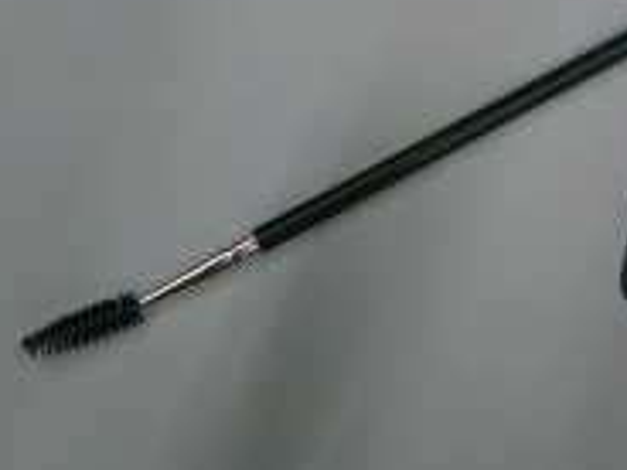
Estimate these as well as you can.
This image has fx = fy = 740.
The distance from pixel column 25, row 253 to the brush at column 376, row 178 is 3.3 inches.
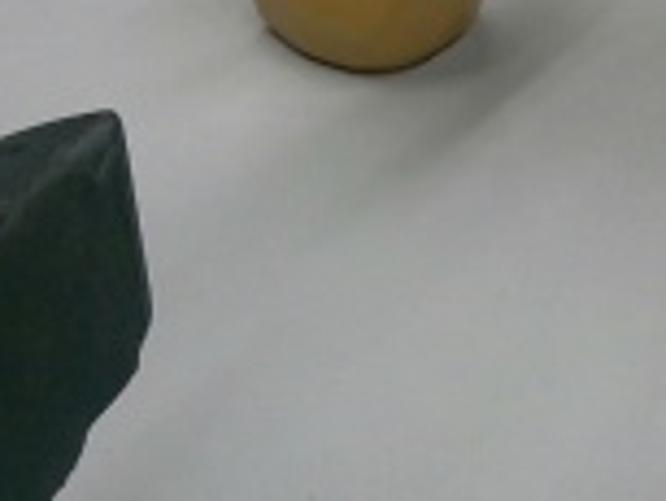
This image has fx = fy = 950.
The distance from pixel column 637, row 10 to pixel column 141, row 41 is 7.5 inches.
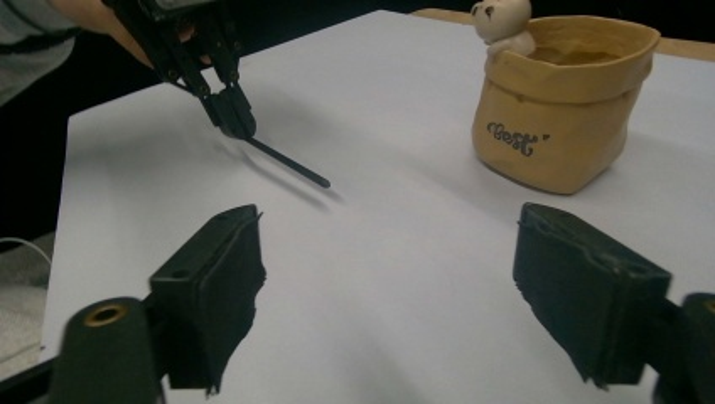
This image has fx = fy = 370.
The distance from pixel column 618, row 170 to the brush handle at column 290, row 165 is 8.4 inches.
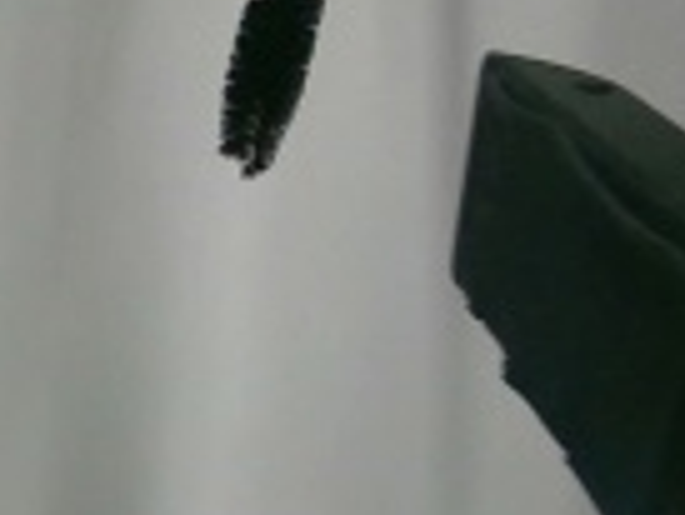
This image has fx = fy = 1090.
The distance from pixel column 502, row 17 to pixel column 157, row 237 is 3.1 inches.
